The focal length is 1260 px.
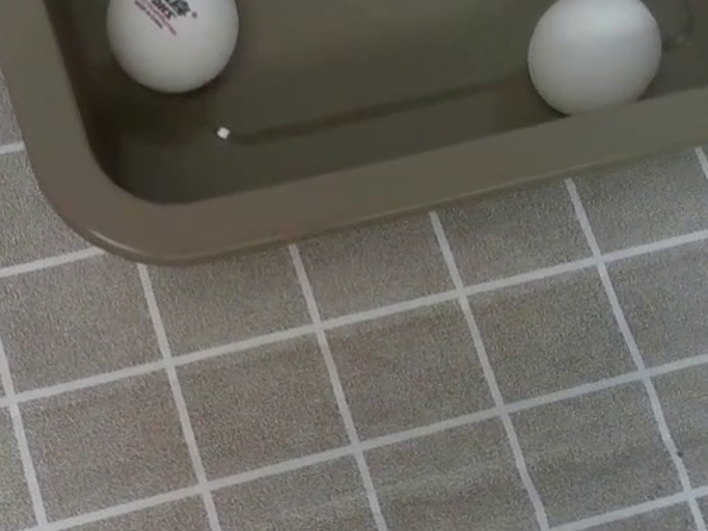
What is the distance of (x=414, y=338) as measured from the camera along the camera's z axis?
395 millimetres

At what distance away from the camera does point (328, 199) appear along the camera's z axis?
313 mm

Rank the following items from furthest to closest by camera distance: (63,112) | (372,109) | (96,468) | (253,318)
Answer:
1. (372,109)
2. (253,318)
3. (96,468)
4. (63,112)

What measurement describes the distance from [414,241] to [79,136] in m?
0.141

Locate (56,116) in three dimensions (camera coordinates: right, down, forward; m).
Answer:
(-0.070, -0.035, 0.295)

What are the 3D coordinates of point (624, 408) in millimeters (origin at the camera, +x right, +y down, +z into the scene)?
(83, 45, 403)

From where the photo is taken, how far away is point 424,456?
1.252 ft

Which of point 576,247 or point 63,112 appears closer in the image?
point 63,112

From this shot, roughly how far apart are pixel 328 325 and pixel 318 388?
2.1 cm

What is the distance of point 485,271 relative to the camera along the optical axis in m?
0.409

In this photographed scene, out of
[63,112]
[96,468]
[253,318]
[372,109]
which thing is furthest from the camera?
[372,109]

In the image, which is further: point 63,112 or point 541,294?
point 541,294

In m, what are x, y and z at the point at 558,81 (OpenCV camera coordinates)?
(0.062, -0.056, 0.406)

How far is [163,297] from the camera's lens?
381 mm

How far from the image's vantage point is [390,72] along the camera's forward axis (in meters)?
0.424

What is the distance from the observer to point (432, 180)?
0.325 metres

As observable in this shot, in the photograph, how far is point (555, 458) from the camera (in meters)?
0.391

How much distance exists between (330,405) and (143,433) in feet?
0.187

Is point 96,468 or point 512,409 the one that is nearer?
point 96,468

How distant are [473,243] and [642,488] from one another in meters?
0.092

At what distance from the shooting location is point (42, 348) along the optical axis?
1.201 ft

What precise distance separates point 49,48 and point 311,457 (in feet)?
0.472

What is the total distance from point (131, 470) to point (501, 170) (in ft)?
0.439
